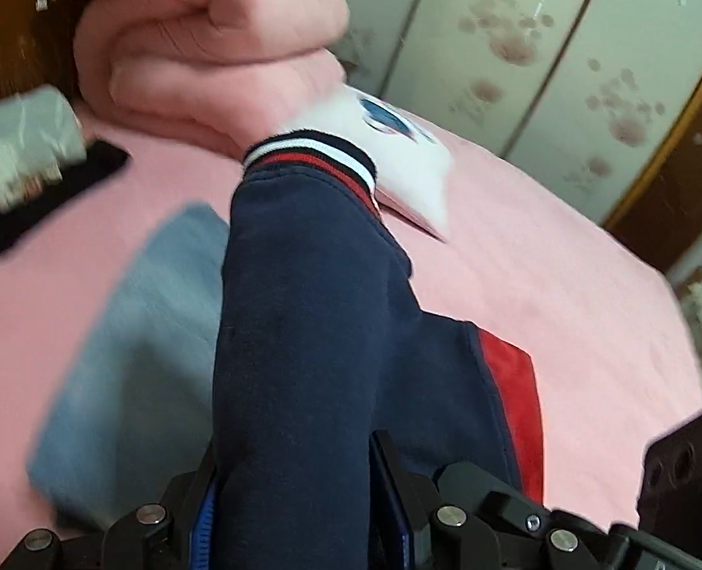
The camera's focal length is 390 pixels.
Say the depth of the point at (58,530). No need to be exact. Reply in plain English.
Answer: About 236 millimetres.
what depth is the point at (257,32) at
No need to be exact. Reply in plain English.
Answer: That's 616 millimetres.
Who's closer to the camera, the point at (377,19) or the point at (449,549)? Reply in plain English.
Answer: The point at (449,549) is closer.
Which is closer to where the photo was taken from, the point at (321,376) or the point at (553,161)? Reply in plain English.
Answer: The point at (321,376) sits closer.
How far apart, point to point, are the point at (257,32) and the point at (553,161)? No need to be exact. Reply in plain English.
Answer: The distance is about 1730 millimetres.
